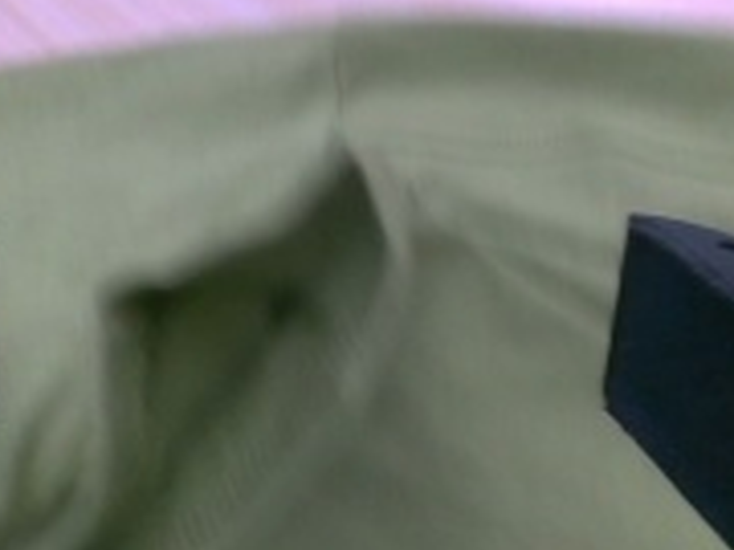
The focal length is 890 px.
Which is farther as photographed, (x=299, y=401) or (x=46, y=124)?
(x=46, y=124)

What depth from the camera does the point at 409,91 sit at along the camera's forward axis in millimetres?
210

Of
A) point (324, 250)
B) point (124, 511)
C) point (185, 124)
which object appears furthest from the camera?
point (185, 124)

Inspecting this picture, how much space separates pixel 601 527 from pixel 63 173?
134mm

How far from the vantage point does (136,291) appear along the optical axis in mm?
181

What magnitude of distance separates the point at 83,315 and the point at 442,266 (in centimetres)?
7.4

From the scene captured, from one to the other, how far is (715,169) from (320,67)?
0.089 m

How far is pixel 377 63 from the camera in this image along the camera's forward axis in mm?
215

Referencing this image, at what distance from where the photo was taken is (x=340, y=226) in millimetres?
189

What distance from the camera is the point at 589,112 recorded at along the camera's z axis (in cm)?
20.4

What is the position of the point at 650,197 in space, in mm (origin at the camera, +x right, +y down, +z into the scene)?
(56, -16, 191)

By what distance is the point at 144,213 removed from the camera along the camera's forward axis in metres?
0.192

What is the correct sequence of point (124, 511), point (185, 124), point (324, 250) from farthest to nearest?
1. point (185, 124)
2. point (324, 250)
3. point (124, 511)

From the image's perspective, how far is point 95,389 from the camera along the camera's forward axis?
0.168 meters

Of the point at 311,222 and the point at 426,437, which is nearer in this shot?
the point at 426,437

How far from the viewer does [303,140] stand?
0.203 metres

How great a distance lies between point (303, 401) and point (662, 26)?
11.7cm

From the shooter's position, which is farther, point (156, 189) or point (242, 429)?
point (156, 189)

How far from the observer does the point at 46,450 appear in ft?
0.486

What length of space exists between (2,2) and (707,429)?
0.718ft

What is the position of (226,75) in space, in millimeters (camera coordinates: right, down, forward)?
(-35, -49, 215)

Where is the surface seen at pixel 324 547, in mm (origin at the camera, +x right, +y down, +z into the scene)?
(-8, 46, 154)

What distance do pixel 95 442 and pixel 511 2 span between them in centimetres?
14.7
